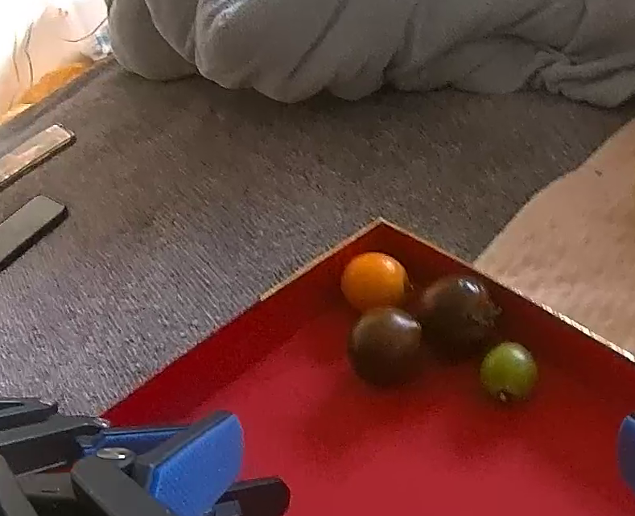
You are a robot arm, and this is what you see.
Q1. what depth is the point at (76, 274) at
(in m) Roughly is fine. Use a full sentence.
A1. The range from the camera to the point at (76, 274) is 0.45 m.

Q2. I need the actual distance from the point at (92, 295) to the point at (455, 295), not the on-screen one. (in m) Roughly is fine. Use a full sentence.
A2. The point at (92, 295) and the point at (455, 295) are 0.27 m apart.

Q3. quick check: the point at (455, 295) or the point at (92, 295) closer to cam? Use a full sentence.
A3. For the point at (455, 295) versus the point at (92, 295), closer to the camera is the point at (455, 295).

